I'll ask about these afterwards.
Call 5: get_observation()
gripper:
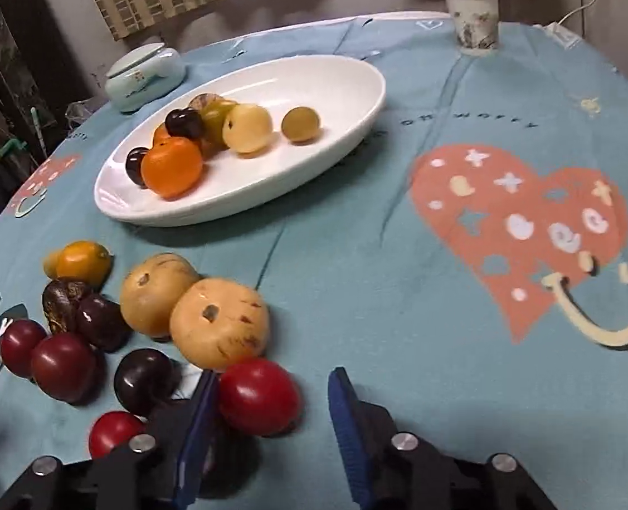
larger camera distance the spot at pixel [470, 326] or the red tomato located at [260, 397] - the spot at pixel [470, 326]
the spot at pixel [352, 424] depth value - 0.08 metres
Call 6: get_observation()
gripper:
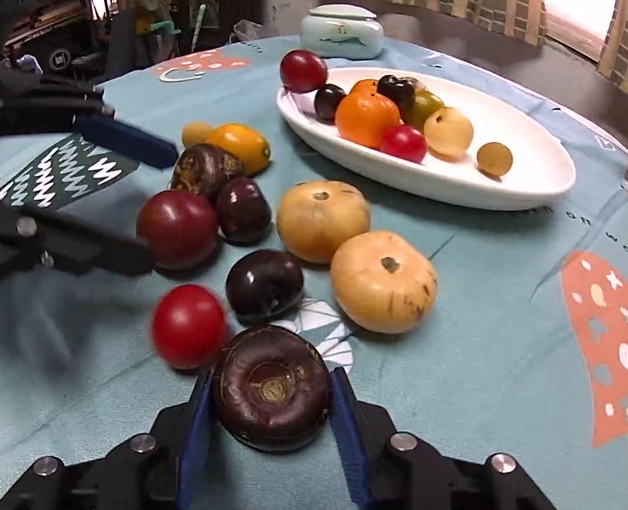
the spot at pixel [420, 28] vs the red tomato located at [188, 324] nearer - the red tomato located at [188, 324]
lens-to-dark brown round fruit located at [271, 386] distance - 0.10 metres
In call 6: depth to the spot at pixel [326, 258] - 0.16 metres
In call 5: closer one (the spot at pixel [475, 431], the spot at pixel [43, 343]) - the spot at pixel [475, 431]
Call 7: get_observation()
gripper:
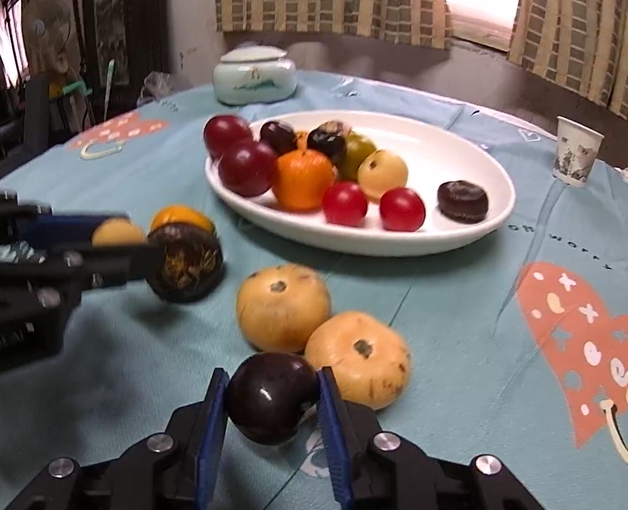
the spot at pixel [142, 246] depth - 0.13 metres
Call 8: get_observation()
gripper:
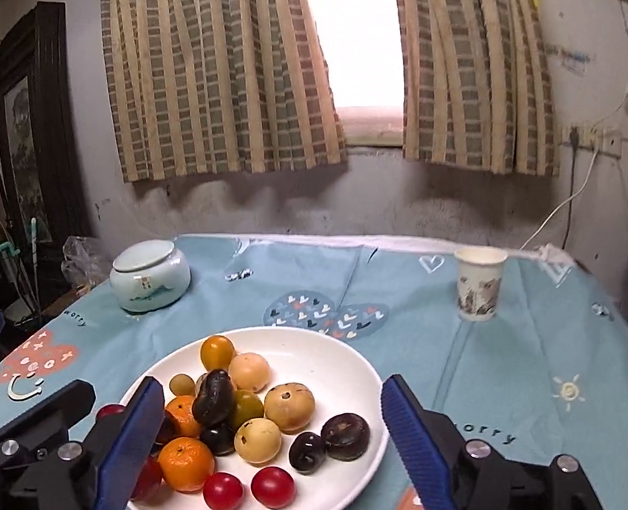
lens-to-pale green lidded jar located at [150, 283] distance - 0.47 metres
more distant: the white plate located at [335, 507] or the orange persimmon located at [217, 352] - the orange persimmon
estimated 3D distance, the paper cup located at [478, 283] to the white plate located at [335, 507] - 0.31 metres
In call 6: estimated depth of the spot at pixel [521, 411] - 0.12 metres
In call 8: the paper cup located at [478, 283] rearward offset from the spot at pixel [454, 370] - 0.06 metres
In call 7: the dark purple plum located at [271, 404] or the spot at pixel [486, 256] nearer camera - the dark purple plum located at [271, 404]
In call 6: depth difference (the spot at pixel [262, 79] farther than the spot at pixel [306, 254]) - 0.21 metres
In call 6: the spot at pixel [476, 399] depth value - 0.12 metres
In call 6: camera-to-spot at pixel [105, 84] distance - 0.40 metres
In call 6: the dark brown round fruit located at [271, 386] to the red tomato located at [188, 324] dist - 0.04 metres
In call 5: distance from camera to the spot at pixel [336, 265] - 0.17 metres
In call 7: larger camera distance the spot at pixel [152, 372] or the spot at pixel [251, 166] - the spot at pixel [251, 166]
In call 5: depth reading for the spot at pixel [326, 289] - 0.17 metres
